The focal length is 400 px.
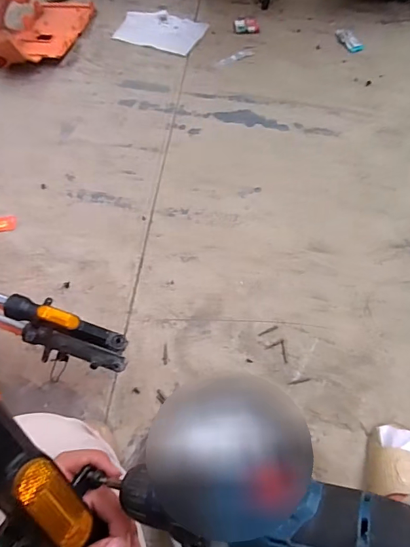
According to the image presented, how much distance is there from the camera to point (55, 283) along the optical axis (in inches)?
38.59

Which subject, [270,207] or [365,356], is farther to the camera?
[270,207]

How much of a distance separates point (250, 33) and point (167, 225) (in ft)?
2.840

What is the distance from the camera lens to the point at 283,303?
94.8 cm

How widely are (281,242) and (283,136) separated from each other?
14.89 inches

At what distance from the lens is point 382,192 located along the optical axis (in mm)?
1099

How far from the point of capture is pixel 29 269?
101.0 centimetres

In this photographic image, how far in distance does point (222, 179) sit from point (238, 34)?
66.2cm

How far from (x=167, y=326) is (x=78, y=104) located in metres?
0.814

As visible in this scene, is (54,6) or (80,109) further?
(54,6)

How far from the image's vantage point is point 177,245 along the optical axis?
1.031 metres

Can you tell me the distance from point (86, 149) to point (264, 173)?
533mm

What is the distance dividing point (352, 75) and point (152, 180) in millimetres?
747

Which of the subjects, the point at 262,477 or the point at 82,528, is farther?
the point at 262,477

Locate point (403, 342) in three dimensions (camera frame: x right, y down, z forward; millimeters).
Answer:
(442, 155, 881)

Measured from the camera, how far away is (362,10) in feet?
4.673

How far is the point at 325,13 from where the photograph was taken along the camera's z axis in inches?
57.47

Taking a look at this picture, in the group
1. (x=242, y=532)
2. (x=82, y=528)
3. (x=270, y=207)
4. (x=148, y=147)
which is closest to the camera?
(x=82, y=528)

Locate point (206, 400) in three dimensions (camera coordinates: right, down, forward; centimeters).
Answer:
(0.4, 25.6, 80.5)

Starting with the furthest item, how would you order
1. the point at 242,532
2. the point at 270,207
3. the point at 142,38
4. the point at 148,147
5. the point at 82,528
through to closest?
the point at 142,38
the point at 148,147
the point at 270,207
the point at 242,532
the point at 82,528

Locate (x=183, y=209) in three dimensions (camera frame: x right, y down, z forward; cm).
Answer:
(-5.9, -17.2, 108.7)

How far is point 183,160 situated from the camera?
3.829ft

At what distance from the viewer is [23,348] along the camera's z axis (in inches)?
35.18
